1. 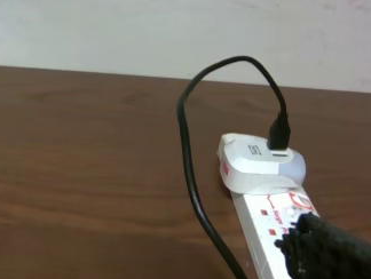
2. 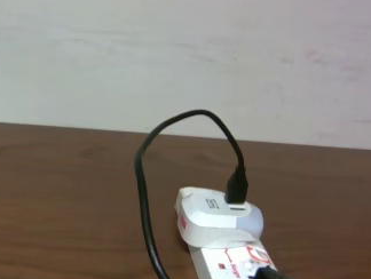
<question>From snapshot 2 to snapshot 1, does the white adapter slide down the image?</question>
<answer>no</answer>
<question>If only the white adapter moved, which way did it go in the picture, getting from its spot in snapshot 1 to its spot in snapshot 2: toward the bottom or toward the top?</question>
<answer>toward the bottom</answer>
